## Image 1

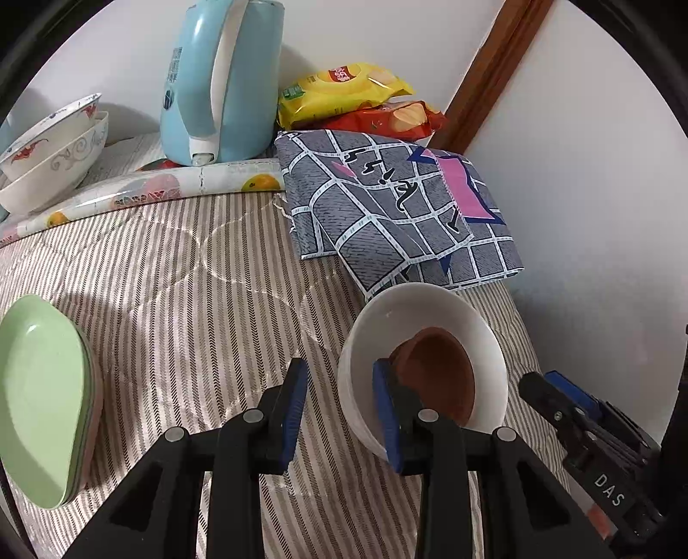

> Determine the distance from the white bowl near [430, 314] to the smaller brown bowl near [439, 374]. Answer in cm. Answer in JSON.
{"result_cm": 4.5}
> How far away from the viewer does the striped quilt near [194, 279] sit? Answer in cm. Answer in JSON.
{"result_cm": 18.6}
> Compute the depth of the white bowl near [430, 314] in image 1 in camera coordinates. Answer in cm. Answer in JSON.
{"result_cm": 18.0}
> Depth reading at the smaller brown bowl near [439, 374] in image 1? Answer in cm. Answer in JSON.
{"result_cm": 15.5}
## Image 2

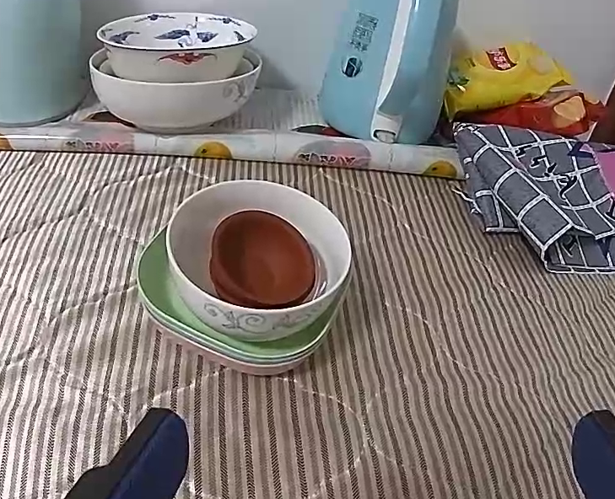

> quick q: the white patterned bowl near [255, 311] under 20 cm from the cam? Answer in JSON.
{"result": false}
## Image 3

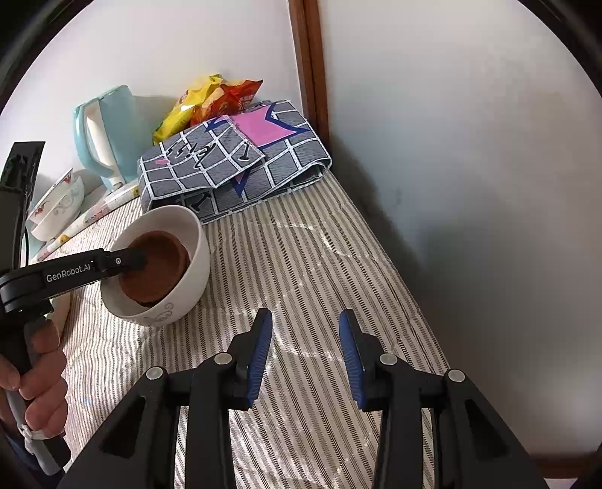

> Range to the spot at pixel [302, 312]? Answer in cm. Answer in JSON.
{"result_cm": 19.4}
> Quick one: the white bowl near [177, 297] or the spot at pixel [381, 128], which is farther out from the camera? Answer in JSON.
{"result": "spot at pixel [381, 128]"}
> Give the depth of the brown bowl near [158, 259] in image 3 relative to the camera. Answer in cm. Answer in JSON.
{"result_cm": 18.0}
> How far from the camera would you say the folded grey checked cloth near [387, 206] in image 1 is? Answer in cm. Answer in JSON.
{"result_cm": 22.6}
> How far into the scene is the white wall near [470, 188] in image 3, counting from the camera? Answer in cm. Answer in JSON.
{"result_cm": 20.2}
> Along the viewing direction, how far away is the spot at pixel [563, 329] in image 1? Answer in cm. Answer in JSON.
{"result_cm": 31.0}
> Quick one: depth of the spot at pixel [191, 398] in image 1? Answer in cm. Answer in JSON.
{"result_cm": 14.4}
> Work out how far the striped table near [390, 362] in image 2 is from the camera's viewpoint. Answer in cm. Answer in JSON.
{"result_cm": 37.0}
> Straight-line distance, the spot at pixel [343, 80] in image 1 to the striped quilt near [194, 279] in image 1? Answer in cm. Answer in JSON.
{"result_cm": 30.3}
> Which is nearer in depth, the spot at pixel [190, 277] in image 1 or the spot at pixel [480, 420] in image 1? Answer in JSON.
{"result": "spot at pixel [480, 420] in image 1"}
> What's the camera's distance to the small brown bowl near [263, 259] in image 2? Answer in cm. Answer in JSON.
{"result_cm": 34.9}
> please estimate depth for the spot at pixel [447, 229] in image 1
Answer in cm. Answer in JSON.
{"result_cm": 25.5}
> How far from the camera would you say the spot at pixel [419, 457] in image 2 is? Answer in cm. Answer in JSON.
{"result_cm": 31.1}
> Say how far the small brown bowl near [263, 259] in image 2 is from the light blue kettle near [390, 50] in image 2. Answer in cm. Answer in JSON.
{"result_cm": 29.1}
